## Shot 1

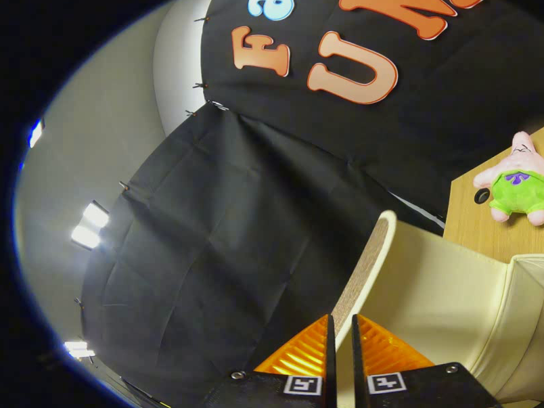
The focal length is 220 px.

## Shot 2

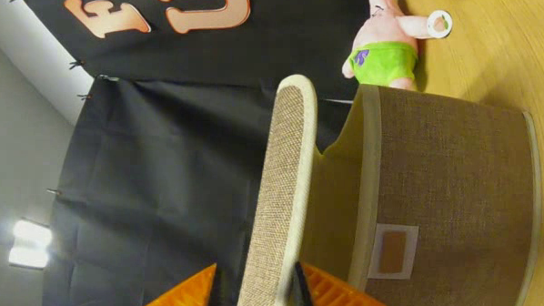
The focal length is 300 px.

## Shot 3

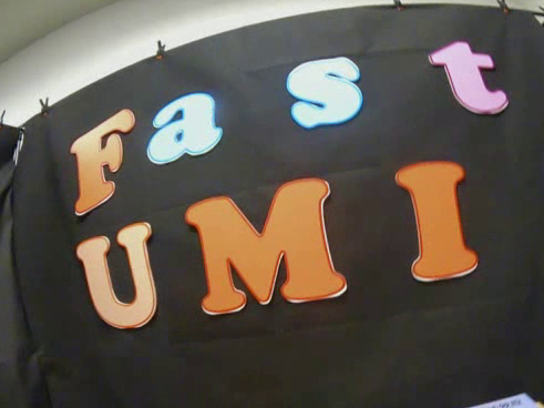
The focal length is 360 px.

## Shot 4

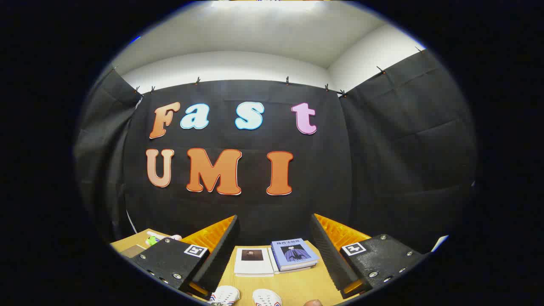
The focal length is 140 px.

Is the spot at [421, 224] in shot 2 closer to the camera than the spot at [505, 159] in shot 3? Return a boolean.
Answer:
True
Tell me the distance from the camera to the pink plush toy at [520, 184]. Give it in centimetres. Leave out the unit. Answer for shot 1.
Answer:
18.8
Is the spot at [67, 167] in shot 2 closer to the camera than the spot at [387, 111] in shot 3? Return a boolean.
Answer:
False
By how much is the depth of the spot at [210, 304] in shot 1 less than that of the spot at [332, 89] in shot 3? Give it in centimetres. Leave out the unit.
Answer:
17.8
